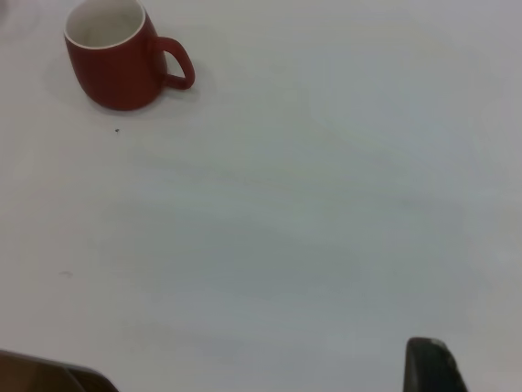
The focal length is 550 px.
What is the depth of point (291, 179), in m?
0.550
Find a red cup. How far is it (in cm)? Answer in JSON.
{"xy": [117, 54], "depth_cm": 53.0}
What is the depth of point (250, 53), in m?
0.634
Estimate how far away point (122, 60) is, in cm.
53.8
